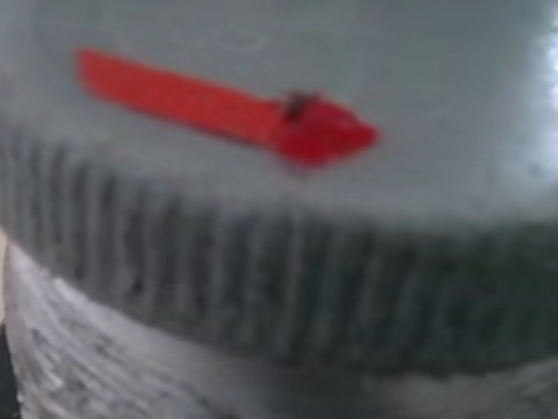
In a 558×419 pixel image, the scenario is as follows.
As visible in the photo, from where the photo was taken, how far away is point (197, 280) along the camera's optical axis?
5.2cm

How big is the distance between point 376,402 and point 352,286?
0.010 metres

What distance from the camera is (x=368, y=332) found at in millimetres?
53

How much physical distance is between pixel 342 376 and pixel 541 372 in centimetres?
1.5

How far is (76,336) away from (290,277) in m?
0.016

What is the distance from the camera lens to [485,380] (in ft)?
0.191

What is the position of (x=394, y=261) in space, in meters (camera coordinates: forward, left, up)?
(0.051, -0.007, -0.003)

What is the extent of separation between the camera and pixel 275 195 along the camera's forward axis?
0.051 meters

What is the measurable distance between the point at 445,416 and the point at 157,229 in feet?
0.082

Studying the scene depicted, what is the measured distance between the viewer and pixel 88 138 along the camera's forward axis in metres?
0.053

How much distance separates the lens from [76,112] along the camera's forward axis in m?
0.055

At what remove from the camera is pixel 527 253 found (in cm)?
5.2

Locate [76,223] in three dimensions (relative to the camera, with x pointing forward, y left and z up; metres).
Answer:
(0.053, 0.014, -0.001)

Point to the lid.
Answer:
(360, 128)

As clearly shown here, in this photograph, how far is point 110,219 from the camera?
0.171 feet
